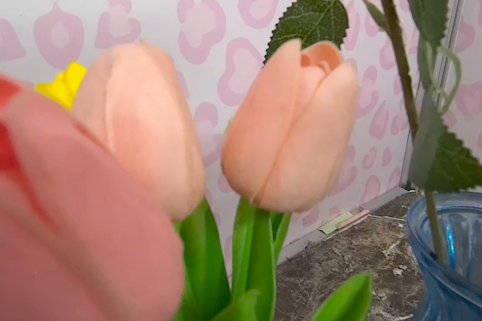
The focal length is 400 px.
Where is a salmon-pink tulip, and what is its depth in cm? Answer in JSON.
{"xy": [294, 119], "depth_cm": 9.7}
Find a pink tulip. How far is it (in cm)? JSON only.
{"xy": [133, 92], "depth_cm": 8.5}
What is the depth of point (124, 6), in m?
0.357
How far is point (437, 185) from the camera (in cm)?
11.8
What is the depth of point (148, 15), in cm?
37.2
